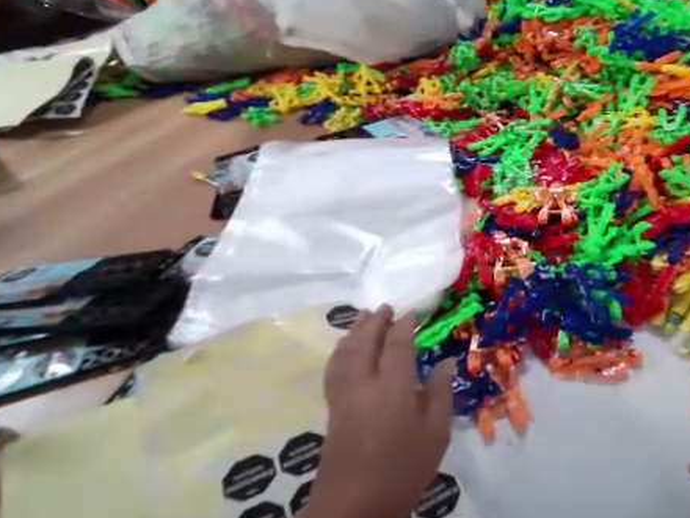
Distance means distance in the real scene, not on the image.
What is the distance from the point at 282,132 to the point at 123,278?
392 mm

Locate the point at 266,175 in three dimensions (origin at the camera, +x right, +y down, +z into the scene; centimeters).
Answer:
(-9.6, -14.2, 70.7)

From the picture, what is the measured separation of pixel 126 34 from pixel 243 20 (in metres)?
0.246

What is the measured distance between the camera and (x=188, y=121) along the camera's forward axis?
0.983 metres

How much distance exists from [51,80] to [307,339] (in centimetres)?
91.4

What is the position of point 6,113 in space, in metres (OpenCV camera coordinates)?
(-0.526, -0.334, 1.047)

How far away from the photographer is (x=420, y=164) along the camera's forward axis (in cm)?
63.6

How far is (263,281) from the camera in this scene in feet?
1.950

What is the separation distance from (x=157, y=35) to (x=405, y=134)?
0.613m

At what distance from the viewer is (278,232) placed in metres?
0.630

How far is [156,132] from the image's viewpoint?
0.973m

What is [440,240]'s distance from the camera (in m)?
0.540

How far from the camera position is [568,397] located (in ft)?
1.377

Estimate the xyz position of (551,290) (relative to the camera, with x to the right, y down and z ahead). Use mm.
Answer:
(183, 45, 450)

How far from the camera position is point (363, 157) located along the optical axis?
2.226 ft

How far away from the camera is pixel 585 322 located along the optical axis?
41.2cm

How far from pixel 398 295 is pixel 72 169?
63.6cm
